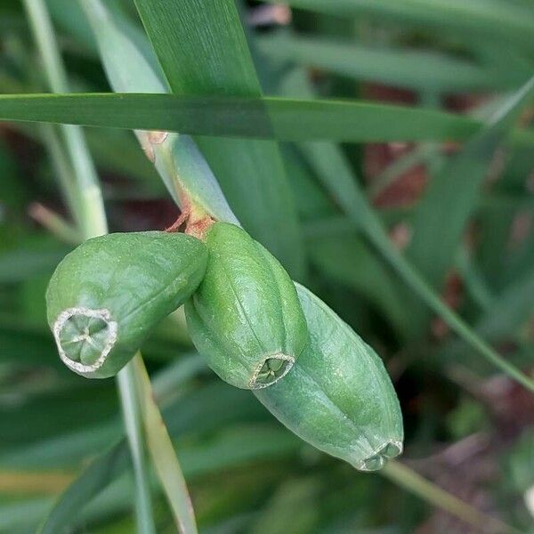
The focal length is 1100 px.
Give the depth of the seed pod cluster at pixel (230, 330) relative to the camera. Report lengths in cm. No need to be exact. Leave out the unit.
17
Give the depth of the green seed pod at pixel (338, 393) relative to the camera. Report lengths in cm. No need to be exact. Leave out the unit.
18
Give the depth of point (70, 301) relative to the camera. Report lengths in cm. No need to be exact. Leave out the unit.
16
